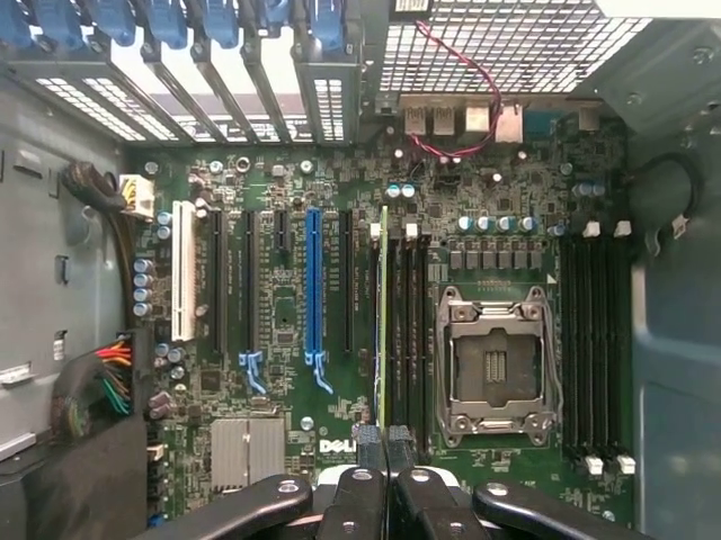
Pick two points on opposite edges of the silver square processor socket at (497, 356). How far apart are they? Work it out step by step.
Actual size: about 8.4 cm
Edges: (497, 302), (499, 434)
Apparent size = sqrt((499 - 497)^2 + (434 - 302)^2) = 132 px
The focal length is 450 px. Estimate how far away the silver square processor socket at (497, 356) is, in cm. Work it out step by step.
Distance = focal length * actual size / apparent size = 450 * 8.4 / 132 = 28.6 cm
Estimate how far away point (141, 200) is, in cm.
26.8
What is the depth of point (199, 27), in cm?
17.2
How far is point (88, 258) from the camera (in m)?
0.247
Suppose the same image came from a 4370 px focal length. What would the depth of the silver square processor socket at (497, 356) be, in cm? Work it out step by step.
Distance = focal length * actual size / apparent size = 4370 * 8.4 / 132 = 278.1 cm
